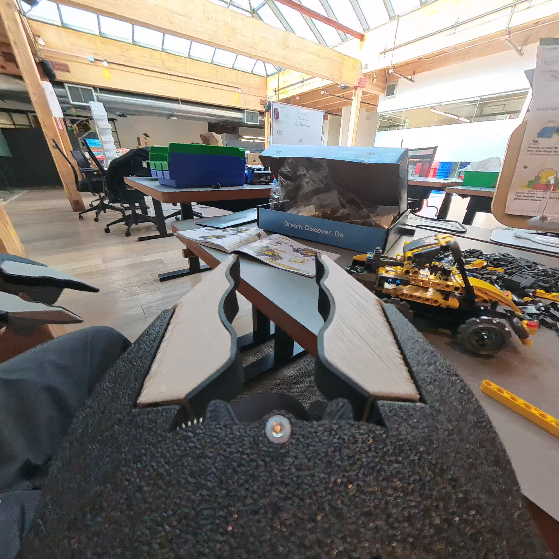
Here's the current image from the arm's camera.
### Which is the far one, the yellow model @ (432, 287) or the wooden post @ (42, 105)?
the wooden post

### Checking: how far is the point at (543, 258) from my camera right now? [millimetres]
477mm

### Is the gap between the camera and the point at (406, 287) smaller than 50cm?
yes

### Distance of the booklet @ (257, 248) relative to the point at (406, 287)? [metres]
0.278m

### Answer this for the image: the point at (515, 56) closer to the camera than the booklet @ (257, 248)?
no

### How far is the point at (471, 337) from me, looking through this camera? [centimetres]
22.5cm

